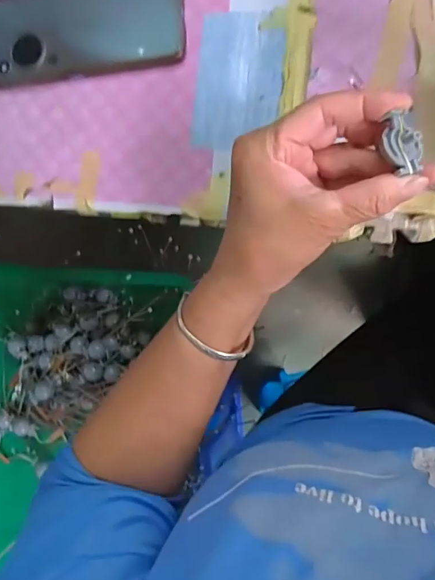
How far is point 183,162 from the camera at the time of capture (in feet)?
1.135

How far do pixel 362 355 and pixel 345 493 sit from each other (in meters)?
0.293

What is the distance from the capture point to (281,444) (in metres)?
0.311

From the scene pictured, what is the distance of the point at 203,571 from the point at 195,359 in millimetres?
128

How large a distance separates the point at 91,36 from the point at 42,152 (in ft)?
0.337

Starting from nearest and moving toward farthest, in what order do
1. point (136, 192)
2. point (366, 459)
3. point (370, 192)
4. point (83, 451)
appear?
1. point (370, 192)
2. point (366, 459)
3. point (83, 451)
4. point (136, 192)

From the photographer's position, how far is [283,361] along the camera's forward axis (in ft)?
3.413

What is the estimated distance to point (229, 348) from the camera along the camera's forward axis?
0.303m

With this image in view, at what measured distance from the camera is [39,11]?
0.356 metres

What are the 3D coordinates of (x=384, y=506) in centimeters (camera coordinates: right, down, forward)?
(9.2, 11.9, 24.1)

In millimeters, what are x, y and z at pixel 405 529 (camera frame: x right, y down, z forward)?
(98, 124, 227)

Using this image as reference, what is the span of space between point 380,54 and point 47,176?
0.276m

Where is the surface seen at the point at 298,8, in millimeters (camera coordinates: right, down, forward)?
(61, -214, 326)

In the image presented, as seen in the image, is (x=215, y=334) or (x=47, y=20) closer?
(x=215, y=334)

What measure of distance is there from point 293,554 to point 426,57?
330mm

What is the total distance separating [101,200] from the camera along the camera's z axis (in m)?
0.356

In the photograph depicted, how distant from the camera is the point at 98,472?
0.317m

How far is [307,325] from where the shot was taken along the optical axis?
3.378 ft

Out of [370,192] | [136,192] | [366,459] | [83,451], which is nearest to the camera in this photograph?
[370,192]

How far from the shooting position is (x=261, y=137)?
0.240 meters

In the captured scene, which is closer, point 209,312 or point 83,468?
point 209,312

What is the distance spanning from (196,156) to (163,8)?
0.123 meters
